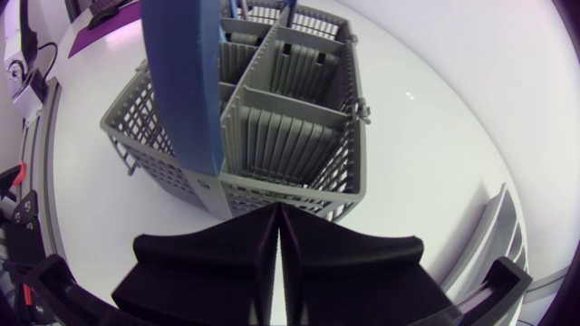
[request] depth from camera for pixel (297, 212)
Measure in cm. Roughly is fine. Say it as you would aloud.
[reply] eight centimetres
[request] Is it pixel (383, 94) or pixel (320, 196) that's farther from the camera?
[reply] pixel (383, 94)
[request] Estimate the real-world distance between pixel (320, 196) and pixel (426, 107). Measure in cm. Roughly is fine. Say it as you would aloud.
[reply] thirty-eight centimetres
